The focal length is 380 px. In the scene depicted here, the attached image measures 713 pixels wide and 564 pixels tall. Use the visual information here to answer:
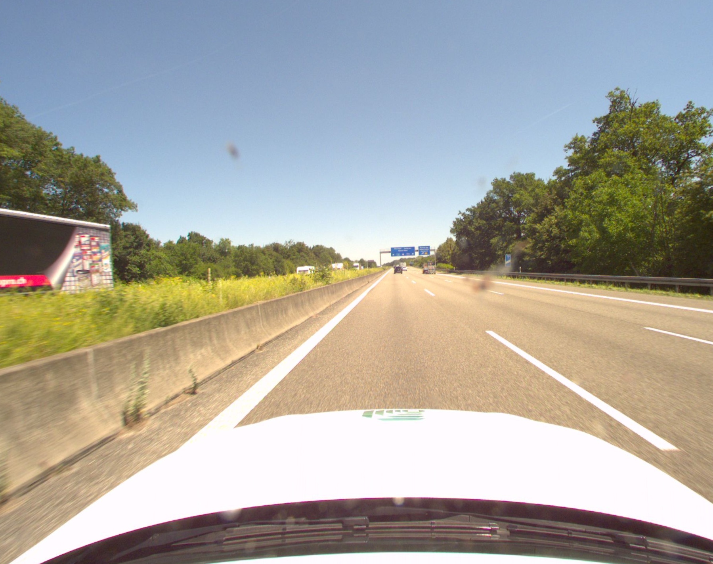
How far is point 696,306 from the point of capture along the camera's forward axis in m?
12.1

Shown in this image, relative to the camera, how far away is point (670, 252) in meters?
23.5

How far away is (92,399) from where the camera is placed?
151 inches

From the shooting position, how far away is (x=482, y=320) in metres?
10.5

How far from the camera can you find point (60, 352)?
12.5 feet

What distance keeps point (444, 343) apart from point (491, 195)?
2716 inches

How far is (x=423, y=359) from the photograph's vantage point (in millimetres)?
6369

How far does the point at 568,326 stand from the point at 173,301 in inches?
339

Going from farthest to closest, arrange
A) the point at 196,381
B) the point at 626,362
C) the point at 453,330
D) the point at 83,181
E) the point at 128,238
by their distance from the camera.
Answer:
the point at 83,181
the point at 128,238
the point at 453,330
the point at 626,362
the point at 196,381

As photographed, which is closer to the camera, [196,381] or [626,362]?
[196,381]

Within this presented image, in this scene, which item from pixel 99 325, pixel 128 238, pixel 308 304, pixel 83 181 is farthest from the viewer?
pixel 83 181

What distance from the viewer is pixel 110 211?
190 feet

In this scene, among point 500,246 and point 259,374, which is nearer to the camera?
point 259,374

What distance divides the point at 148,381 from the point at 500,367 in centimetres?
448

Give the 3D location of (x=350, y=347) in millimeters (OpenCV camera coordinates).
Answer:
(-78, 1239, 7539)

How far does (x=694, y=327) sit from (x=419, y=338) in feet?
21.4

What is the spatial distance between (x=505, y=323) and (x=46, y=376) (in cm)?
920

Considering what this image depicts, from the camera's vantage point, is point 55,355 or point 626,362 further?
point 626,362

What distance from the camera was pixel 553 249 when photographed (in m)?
43.4

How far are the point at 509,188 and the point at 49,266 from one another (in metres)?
64.7

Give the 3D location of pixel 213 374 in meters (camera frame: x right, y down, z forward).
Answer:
(-2.00, 1.28, 5.73)

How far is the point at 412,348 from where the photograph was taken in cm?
723

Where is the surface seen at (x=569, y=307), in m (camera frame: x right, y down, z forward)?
(7.51, 0.90, 12.92)
